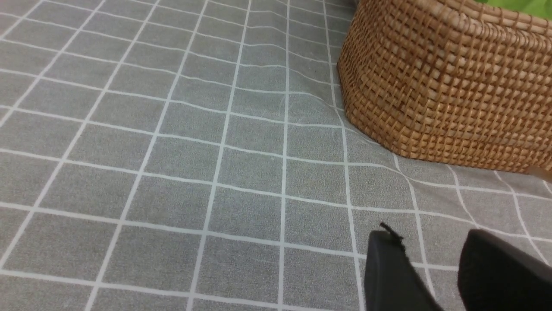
how far the point at (x=425, y=41) from the point at (x=111, y=24)
In inches, please. Number only.
Answer:
11.0
how far the point at (x=79, y=251) from the point at (x=235, y=267)
In inches, please. Number only.
Answer:
3.3
how far the point at (x=466, y=49) from the point at (x=502, y=78)
In inches, please. Number only.
Answer:
1.5
Looking at this photo, what's the depth of the point at (x=425, y=41) (inches)? Number only.
Answer:
10.8
how much deeper in the frame is the point at (x=466, y=49) than the point at (x=235, y=267)
In inches, please. Number only.
Answer:
1.5
